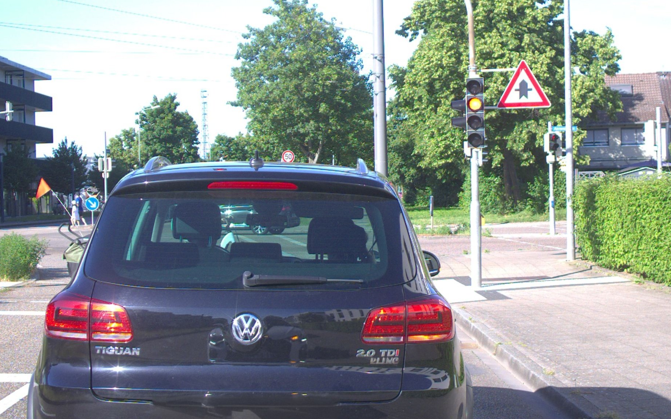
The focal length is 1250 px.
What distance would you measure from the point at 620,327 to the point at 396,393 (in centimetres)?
893

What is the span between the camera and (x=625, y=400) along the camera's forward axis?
28.9 feet

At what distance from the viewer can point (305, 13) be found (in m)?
67.9

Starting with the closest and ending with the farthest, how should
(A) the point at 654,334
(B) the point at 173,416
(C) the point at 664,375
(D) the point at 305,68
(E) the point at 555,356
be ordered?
(B) the point at 173,416 < (C) the point at 664,375 < (E) the point at 555,356 < (A) the point at 654,334 < (D) the point at 305,68

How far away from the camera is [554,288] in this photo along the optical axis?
18843mm

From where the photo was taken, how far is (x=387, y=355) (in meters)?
4.78

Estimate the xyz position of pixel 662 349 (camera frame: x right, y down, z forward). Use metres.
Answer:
(2.97, 1.27, 11.44)

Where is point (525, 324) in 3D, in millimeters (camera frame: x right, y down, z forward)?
(2086, 1255, 13775)

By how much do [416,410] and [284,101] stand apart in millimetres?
63200

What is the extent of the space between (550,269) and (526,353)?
11.2m

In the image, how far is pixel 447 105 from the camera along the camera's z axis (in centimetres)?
5185

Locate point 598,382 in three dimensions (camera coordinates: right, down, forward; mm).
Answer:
(1986, 1302, 9491)

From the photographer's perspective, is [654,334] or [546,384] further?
[654,334]

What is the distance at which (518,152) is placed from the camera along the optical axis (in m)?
51.7

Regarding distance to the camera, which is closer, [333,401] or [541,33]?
[333,401]

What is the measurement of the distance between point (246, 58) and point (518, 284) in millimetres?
50429

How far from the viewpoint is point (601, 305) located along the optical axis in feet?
51.5

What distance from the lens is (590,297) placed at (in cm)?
1719

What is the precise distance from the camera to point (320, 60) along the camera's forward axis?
6627 cm

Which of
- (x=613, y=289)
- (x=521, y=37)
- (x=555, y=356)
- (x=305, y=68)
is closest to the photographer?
(x=555, y=356)

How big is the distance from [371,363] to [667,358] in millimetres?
6683

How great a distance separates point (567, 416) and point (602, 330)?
4207mm

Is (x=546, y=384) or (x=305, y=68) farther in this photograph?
(x=305, y=68)
